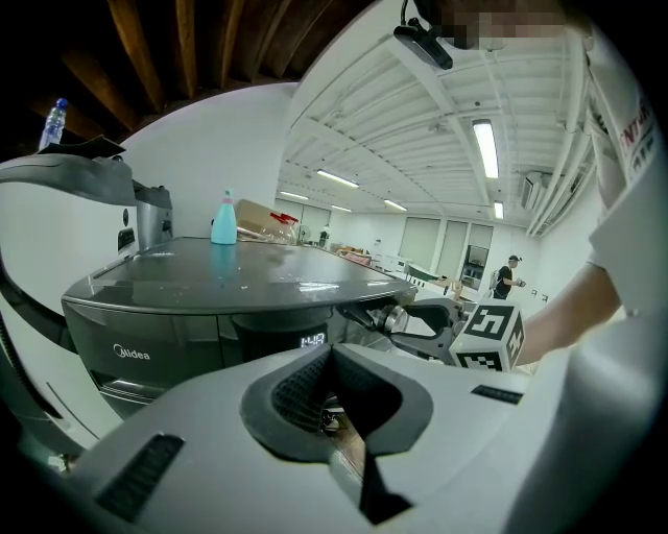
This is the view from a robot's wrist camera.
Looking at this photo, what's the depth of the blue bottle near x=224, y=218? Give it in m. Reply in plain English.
The distance from the camera to the blue bottle near x=224, y=218 is 0.430 m.

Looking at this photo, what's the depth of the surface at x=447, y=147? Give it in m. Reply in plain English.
The distance from the camera to the surface at x=447, y=147 is 1.708 m.

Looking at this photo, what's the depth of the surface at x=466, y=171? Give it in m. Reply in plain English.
The distance from the camera to the surface at x=466, y=171 is 2.061 m.

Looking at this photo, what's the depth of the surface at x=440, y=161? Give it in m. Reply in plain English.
The distance from the camera to the surface at x=440, y=161 is 2.105 m.

